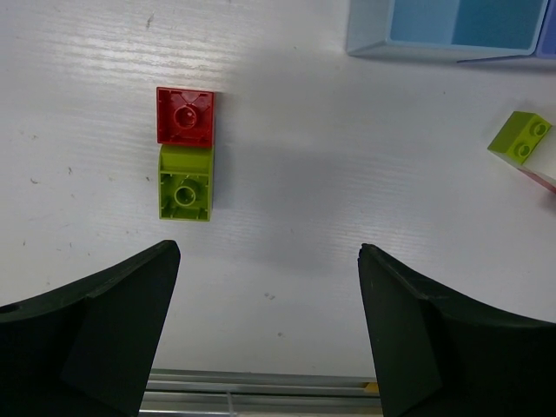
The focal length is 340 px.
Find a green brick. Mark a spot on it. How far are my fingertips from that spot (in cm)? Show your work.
Where the fingertips would meet: at (264, 249), depth ≈ 14.9 cm
Green brick: at (184, 167), depth ≈ 20.8 cm
Ahead = object depth - fingertip depth = 20.8 - 14.9 = 5.9 cm
Right of the fingertips ≈ -5.1 cm
Down from the fingertips ≈ -4.4 cm
Total distance = √(ahead² + right² + down²) = √(5.9² + (-5.1)² + (-4.4)²) = 9.0 cm
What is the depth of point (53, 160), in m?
0.228
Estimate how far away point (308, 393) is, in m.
0.328
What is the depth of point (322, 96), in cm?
22.9
